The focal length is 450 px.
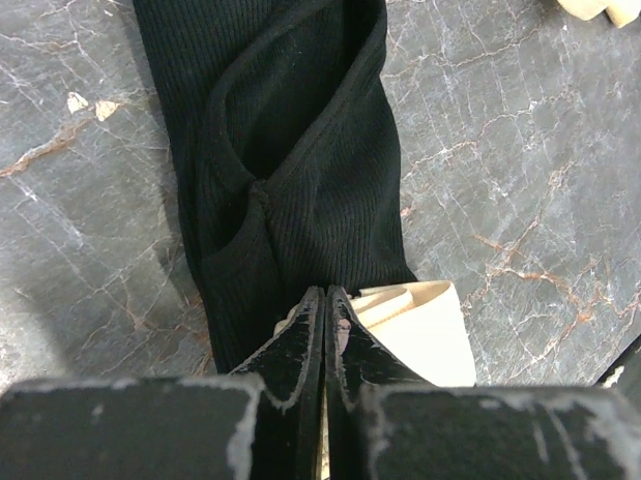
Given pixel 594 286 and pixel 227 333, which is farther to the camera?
pixel 594 286

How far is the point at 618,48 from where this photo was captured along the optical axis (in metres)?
0.264

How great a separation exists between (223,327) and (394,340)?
0.176 feet

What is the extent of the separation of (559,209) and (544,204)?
0.014 m

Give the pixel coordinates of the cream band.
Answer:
(418, 318)

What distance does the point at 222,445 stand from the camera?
31mm

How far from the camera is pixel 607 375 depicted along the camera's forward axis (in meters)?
0.262

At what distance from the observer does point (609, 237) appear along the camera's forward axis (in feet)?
0.850

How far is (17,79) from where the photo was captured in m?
0.117

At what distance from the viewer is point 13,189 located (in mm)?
117

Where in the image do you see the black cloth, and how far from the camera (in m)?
(289, 147), 0.146 m

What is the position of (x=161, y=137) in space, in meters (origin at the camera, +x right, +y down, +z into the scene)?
(-0.048, -0.031, 0.135)

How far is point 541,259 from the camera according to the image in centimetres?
22.6

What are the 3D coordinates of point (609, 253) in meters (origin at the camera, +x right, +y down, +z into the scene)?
(0.171, 0.008, 0.259)

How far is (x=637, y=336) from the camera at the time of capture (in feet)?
0.921

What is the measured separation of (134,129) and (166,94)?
0.046 ft

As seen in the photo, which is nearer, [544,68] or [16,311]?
[16,311]

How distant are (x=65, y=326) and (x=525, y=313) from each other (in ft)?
0.649

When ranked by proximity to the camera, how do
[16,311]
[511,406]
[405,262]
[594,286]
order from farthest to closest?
[594,286] > [405,262] > [16,311] > [511,406]
